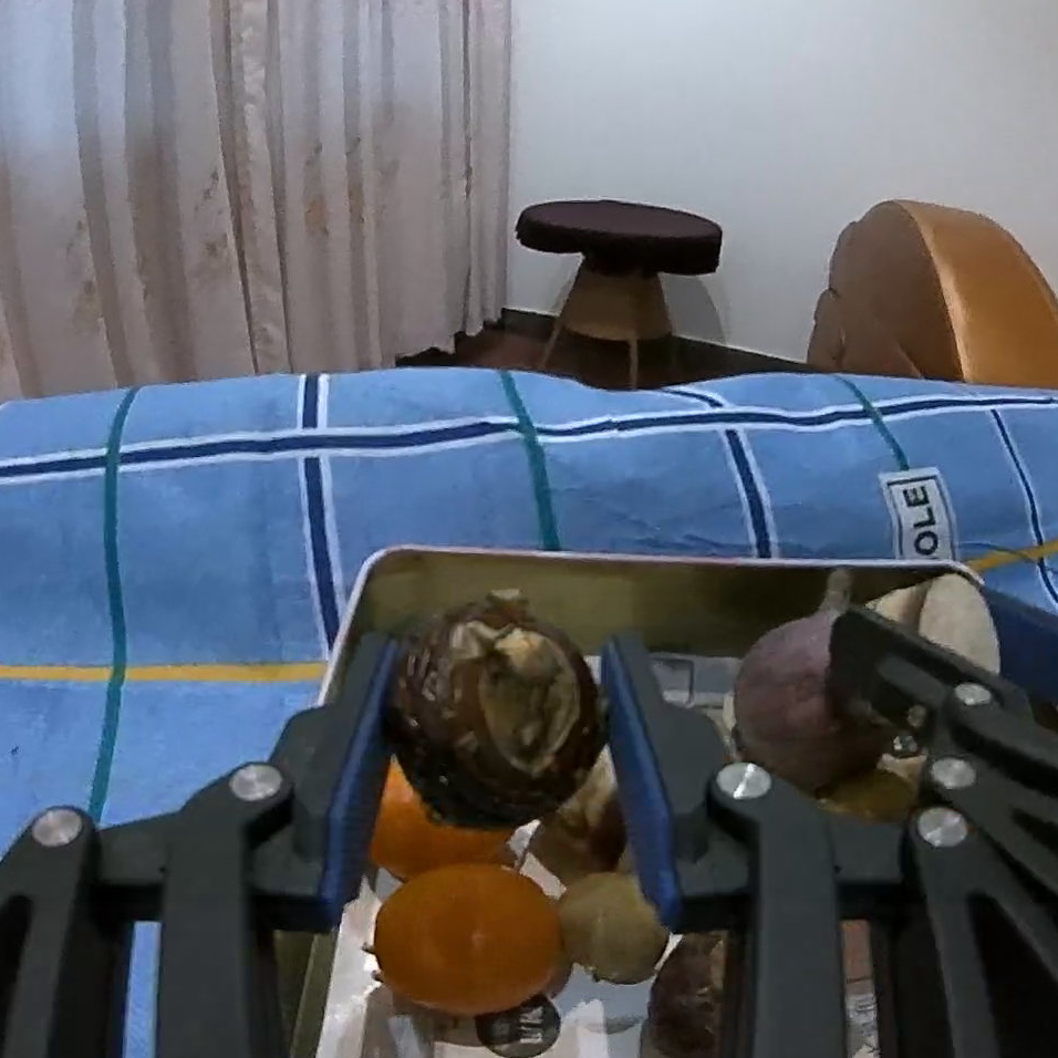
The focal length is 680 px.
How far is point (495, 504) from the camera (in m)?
0.229
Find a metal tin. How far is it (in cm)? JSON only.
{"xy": [631, 574], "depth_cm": 19.7}
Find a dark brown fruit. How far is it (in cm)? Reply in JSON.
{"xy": [493, 724], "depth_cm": 9.6}
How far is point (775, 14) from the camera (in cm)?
170.6
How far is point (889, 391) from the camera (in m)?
0.270
